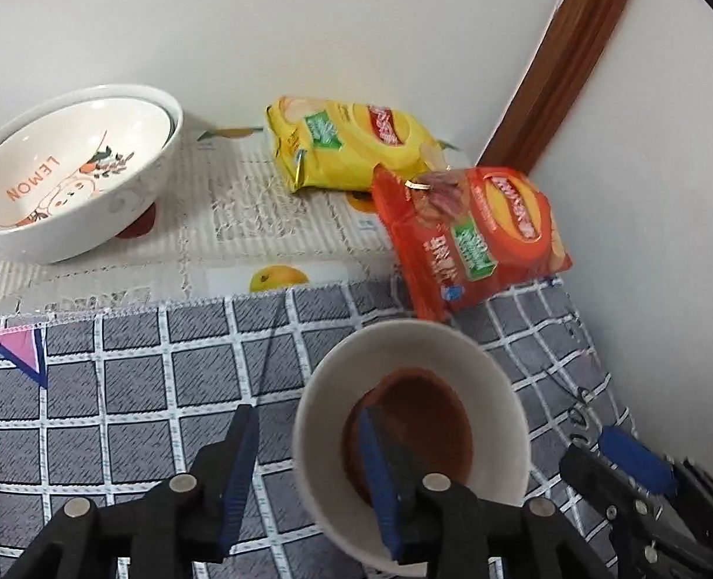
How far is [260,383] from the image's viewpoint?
0.19 meters

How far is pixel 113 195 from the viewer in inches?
6.52

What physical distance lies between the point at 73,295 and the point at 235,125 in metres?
0.25

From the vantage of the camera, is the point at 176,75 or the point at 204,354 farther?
the point at 176,75

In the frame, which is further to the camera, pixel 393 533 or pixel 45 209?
pixel 45 209

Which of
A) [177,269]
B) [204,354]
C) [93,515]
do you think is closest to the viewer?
[93,515]

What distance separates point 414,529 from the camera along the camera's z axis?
6.6 centimetres

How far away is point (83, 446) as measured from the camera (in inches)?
5.49

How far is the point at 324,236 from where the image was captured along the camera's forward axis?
0.922 feet

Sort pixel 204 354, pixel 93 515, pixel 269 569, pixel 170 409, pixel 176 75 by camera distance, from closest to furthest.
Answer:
pixel 93 515
pixel 269 569
pixel 170 409
pixel 204 354
pixel 176 75

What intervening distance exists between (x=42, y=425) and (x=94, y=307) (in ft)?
0.27

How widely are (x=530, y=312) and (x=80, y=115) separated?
1.484 feet

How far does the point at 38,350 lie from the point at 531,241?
368 mm

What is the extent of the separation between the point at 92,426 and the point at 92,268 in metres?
0.11

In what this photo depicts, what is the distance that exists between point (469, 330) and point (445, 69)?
0.32m

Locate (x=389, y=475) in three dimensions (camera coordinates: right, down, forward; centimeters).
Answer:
(0.9, 4.5, 7.9)

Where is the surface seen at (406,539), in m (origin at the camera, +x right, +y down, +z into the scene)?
(0.012, 0.052, 0.063)

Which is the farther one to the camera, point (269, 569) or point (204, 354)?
point (204, 354)

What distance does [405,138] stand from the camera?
32.6 centimetres

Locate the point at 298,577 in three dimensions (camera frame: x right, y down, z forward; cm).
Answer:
(-2.4, 14.5, 13.8)

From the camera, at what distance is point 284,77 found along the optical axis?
1.065 ft

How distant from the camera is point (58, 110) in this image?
21.4cm

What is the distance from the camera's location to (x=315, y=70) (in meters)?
0.33
